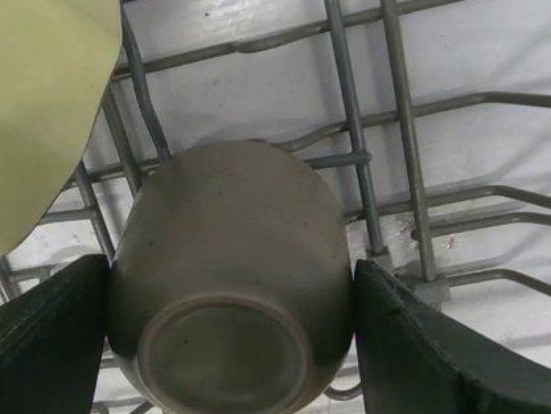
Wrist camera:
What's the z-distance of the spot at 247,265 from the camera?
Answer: Depth: 0.118 m.
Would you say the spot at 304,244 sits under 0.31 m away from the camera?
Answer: Yep.
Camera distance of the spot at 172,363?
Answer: Maybe 0.120 m.
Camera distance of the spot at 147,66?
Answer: It's roughly 0.165 m from the lens.
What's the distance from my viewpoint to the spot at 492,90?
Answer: Close to 0.166 m.
